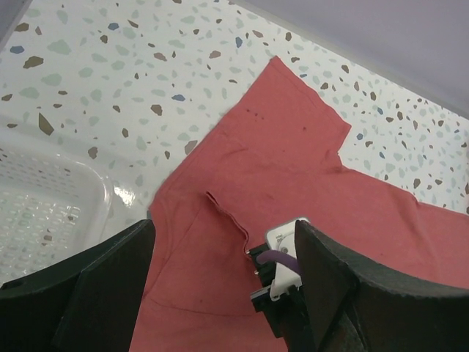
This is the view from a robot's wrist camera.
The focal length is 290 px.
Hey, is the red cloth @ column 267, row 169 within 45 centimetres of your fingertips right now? Yes.
